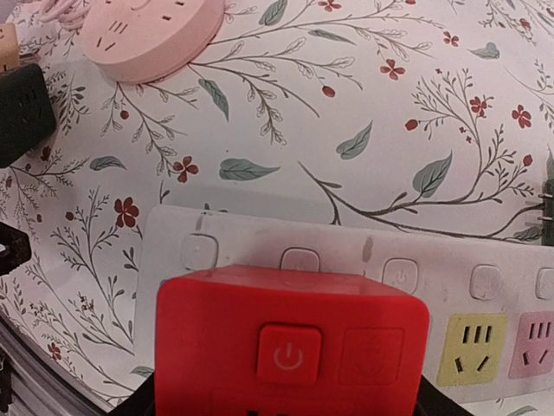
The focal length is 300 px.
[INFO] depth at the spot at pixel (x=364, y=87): 15.2 cm
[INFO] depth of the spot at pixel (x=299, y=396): 5.2 cm
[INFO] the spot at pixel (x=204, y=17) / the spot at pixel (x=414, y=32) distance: 13.1 cm
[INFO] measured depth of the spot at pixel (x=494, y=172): 13.8 cm
